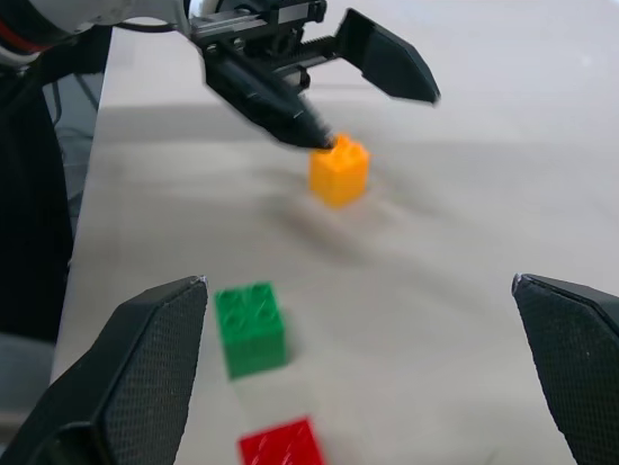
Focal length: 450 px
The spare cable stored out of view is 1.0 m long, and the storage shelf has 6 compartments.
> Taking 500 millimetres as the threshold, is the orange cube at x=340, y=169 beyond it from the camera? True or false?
false
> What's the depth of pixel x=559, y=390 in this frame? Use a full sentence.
Relative to the camera, pixel x=559, y=390 sits at a depth of 81 millimetres.
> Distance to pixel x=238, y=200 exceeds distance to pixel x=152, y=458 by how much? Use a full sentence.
With pixel x=152, y=458 set to zero depth, pixel x=238, y=200 sits at 245 millimetres.
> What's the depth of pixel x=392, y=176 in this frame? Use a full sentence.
The z-distance from the camera to pixel x=392, y=176 is 341 millimetres.
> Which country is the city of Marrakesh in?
Marrakesh is in Morocco.
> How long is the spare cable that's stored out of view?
1.0 m
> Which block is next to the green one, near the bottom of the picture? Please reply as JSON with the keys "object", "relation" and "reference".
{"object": "red block", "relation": "next to", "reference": "green block"}
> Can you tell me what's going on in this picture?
A black robot gripper is close to an orange toy block above a pale tabletop, with a green block and a partly visible red block nearer the camera.
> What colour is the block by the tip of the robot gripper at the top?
Orange
